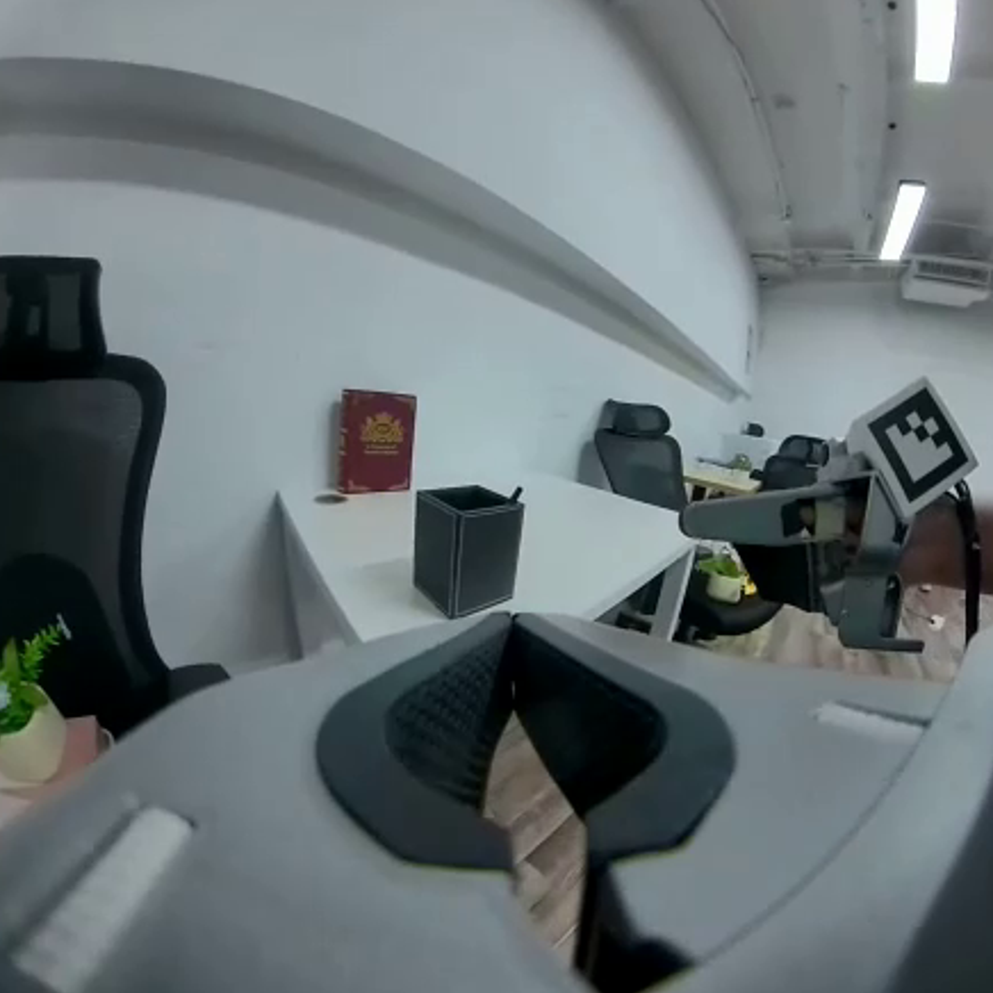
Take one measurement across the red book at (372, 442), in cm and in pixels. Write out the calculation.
True size: about 15.7 cm
Edge pixels: (339, 441), (412, 444)
Size in the image = sqrt((412 - 339)^2 + (444 - 441)^2) = 73 px
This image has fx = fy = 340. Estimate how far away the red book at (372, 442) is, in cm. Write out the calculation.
Distance = focal length * true size / size in the image = 340 * 15.7 / 73 = 73.1 cm
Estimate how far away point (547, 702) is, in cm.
8.7
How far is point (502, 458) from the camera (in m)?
1.08
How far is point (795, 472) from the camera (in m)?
1.65
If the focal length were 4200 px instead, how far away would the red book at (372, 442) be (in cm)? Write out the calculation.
Distance = focal length * true size / size in the image = 4200 * 15.7 / 73 = 903.3 cm
